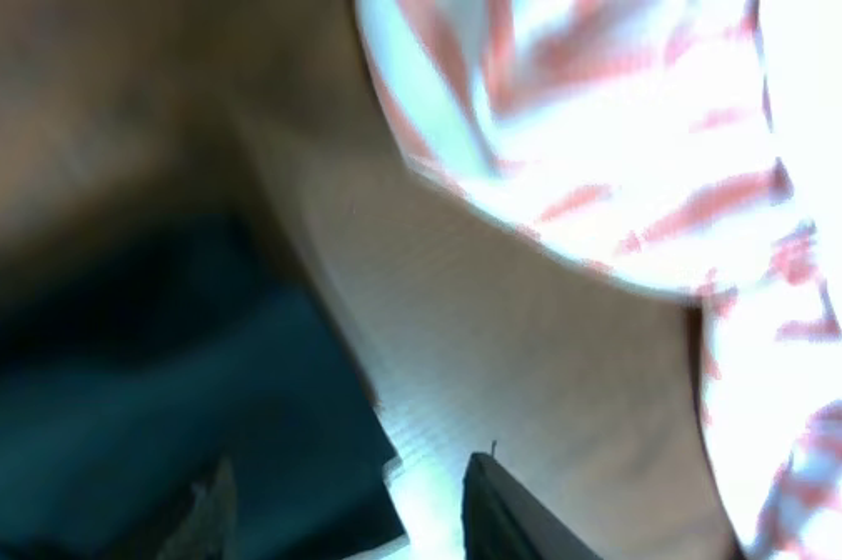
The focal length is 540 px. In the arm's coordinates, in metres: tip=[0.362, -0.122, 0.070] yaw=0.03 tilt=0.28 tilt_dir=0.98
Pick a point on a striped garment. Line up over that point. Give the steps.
Striped garment: pixel (576, 107)
Where the gripper would land: (310, 357)
Error right in the picture: about 0.059 m
Error up in the picture: about 0.071 m
Picture right, in the arm's axes = (cos(yaw), sin(yaw)) = (cos(0.03), sin(0.03)) = (1.000, 0.030)
Picture up, in the arm's axes = (-sin(yaw), cos(yaw)) = (-0.030, 1.000)
Move = error right * picture right + error up * picture up = 0.059 * (1.000, 0.030) + 0.071 * (-0.030, 1.000) = (0.057, 0.073) m
Goal = tip + move = (0.362, -0.122) + (0.057, 0.073) = (0.419, -0.049) m
Distance to move = sqrt(0.057^2 + 0.073^2) = 0.093 m
Already lined up (within 0.02 m)? 0.093 >= 0.02, so no
